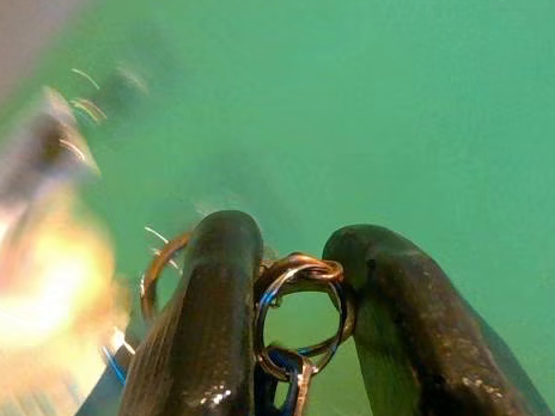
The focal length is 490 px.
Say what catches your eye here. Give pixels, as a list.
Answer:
- keys [297, 314]

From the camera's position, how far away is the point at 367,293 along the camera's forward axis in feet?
0.273

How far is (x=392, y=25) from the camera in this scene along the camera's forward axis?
234 millimetres

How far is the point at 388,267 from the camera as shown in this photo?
3.13 inches

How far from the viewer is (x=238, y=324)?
0.215 feet

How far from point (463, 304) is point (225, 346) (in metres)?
0.036

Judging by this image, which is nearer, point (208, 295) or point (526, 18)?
point (208, 295)

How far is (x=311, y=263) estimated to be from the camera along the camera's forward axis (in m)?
0.095

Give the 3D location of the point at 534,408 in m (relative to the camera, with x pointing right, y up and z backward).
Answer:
(0.032, -0.025, -0.061)

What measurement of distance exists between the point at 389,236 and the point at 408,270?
1.5 centimetres

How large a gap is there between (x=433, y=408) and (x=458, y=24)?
19.6cm

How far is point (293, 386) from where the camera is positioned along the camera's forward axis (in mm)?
95

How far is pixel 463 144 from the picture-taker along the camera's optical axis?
0.195 m

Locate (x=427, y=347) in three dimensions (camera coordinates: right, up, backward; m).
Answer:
(0.020, -0.019, -0.065)

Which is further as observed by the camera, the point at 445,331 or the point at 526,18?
the point at 526,18

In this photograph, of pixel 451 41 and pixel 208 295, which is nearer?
pixel 208 295

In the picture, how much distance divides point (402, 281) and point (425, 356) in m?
0.014

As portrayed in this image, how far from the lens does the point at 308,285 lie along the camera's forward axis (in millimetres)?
94
